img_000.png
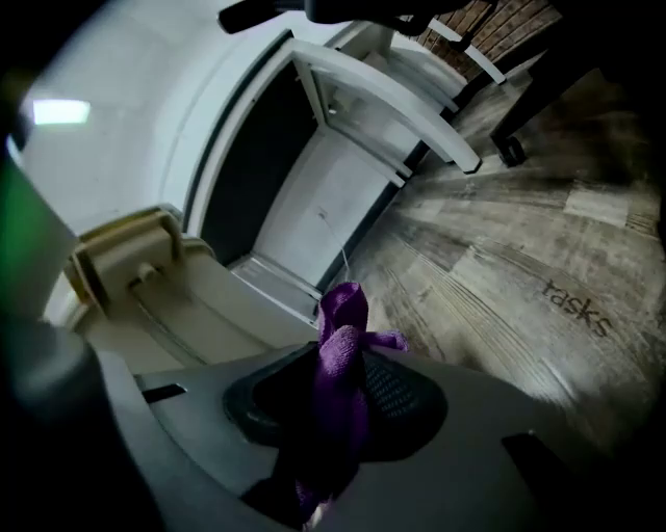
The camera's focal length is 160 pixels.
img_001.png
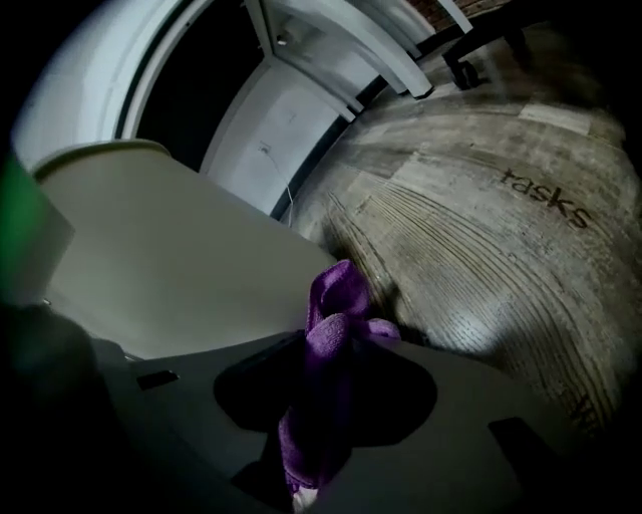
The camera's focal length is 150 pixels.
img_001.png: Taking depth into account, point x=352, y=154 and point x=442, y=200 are 0.5 metres apart.
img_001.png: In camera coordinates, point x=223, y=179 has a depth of 0.9 metres.
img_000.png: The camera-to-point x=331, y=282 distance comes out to 1.3 metres.
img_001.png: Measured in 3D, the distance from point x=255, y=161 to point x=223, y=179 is 0.3 metres.
